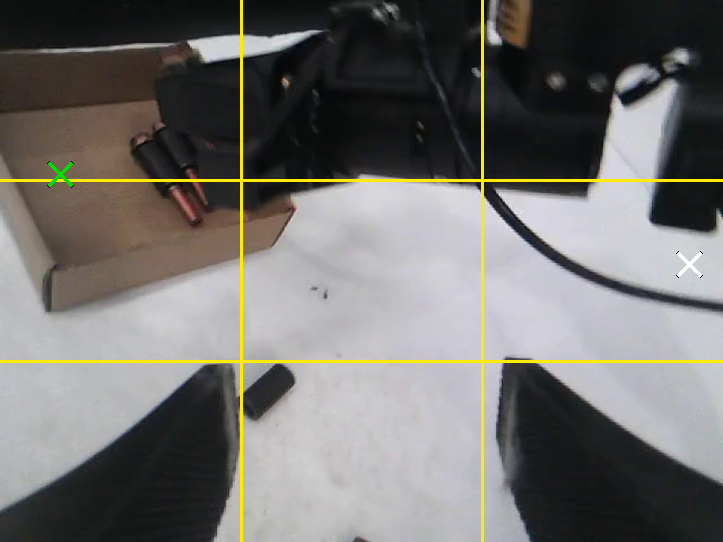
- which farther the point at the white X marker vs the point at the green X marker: the point at the white X marker
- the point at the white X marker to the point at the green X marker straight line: 62.3 cm
